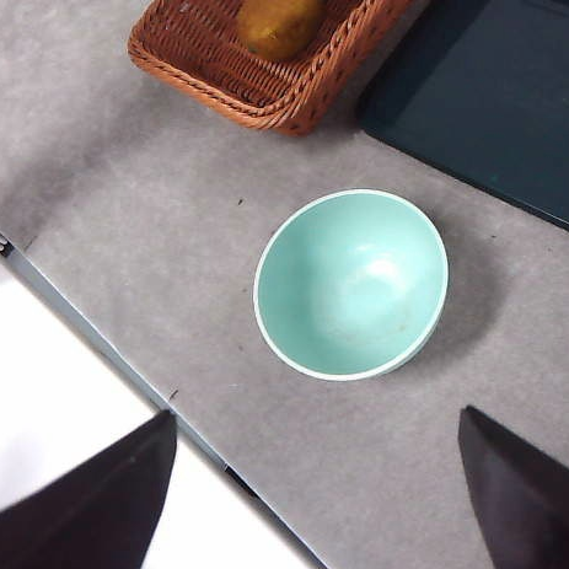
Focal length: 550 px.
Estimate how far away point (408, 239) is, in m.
0.350
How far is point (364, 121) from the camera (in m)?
0.423
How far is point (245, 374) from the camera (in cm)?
38.9
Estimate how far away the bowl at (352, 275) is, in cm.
34.8
